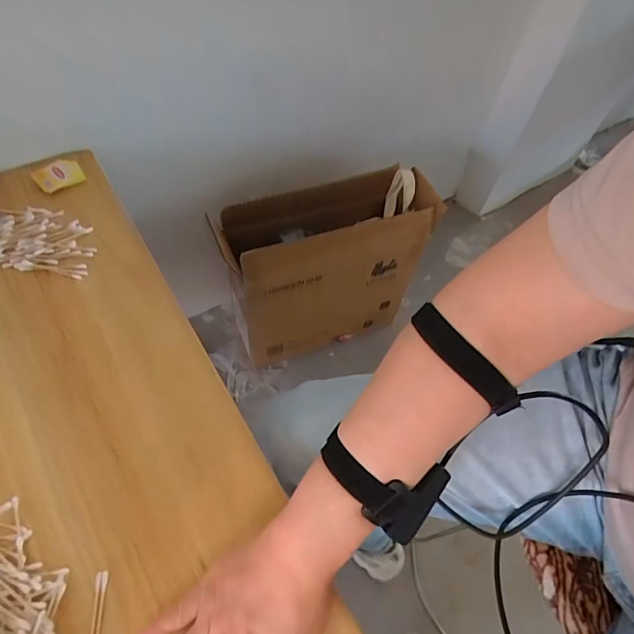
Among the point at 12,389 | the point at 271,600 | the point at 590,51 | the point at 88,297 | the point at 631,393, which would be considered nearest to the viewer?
the point at 271,600

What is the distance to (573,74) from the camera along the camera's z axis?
1107 millimetres

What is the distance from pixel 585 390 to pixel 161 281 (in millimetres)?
458

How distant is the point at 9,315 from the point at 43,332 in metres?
0.045

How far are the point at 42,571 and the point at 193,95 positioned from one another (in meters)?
0.540

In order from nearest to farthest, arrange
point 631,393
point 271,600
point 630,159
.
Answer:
point 630,159, point 271,600, point 631,393

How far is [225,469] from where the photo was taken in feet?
1.303

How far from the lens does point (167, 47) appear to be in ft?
1.593

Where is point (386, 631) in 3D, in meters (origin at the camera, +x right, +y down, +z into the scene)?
(0.119, 0.541, 0.746)

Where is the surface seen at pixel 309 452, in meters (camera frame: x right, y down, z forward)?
(-0.007, 0.131, 0.421)

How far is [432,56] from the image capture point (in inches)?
29.90

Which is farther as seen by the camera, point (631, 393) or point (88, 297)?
point (88, 297)

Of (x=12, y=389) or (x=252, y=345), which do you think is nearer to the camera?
(x=12, y=389)

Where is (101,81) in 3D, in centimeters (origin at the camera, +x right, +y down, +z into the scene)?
(-29.7, -32.4, 59.7)

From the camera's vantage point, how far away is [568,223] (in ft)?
0.810

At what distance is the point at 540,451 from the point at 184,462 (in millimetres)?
336

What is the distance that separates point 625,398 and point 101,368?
50.7 centimetres

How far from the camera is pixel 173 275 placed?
97.3 centimetres

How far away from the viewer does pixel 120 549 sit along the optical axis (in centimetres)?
36.8

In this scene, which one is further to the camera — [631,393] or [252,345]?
[252,345]

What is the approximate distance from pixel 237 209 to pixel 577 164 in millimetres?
1247

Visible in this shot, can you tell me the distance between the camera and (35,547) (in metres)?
0.357

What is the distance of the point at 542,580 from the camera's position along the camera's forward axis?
1.496 ft
